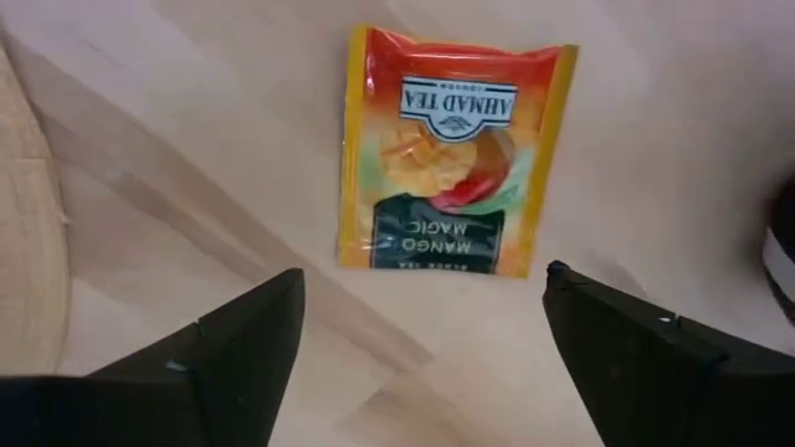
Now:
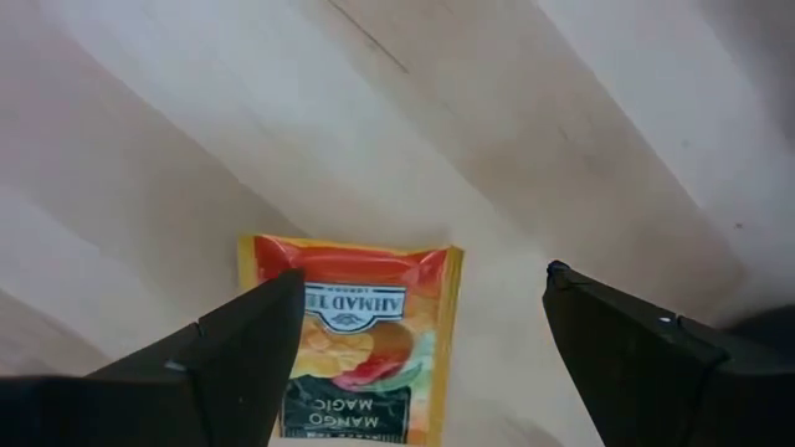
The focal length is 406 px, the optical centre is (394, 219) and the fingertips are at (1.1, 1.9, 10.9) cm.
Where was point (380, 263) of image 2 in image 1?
[494, 60]
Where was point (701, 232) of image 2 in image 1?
out of view
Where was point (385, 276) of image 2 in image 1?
[499, 72]
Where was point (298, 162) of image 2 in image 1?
out of view
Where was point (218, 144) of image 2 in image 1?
out of view
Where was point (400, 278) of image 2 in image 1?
[514, 75]
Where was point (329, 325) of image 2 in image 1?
[436, 131]
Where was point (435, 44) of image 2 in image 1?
out of view
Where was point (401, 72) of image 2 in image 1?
out of view
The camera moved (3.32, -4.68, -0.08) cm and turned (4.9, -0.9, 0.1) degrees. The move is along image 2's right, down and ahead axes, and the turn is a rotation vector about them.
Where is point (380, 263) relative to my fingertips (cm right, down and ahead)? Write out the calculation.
In image 1: (494, 60)
Lens distortion: small
Without the rotation = (494, 60) rotated by (-4.9, 0.9, -0.1) degrees = (498, 98)
Disparity in y = 98 − 263 = -165 px
Pixels from centre = 98 − 219 = -121 px
Depth = (focal length × move down − pixels from centre × move ahead) ÷ disparity = (406 × (-4.68) − (-121) × (-0.08)) ÷ (-165) = (-1900.08 − 9.68) ÷ (-165) = -1909.76 ÷ (-165) = 11.6 cm
Right of the camera = (x − centre x) × depth ÷ focal length = (380 − 394) × 11.6 ÷ 406 = -0.4 cm
Down from the camera = (y − centre y) × depth ÷ focal length = (263 − 219) × 11.6 ÷ 406 = 1.3 cm
Offset = (right, down, depth) − fingertips = (-0.4, 1.3, 11.6) − (1.1, 1.9, 10.9) = (-1.5, -0.6, 0.7) cm
Is that point where the fingertips would close? maybe
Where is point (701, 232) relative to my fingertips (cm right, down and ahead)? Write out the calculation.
In image 1: out of view, so can't triangulate
Depth ≈ 12.7 cm
Right of the camera = (x − centre x) × depth ÷ focal length = (701 − 394) × 12.7 ÷ 406 = 9.6 cm
Down from the camera = (y − centre y) × depth ÷ focal length = (232 − 219) × 12.7 ÷ 406 = 0.4 cm
Offset = (right, down, depth) − fingertips = (9.6, 0.4, 12.7) − (1.1, 1.9, 10.9) = (8.5, -1.5, 1.8) cm
Is that point where the fingertips would close? no
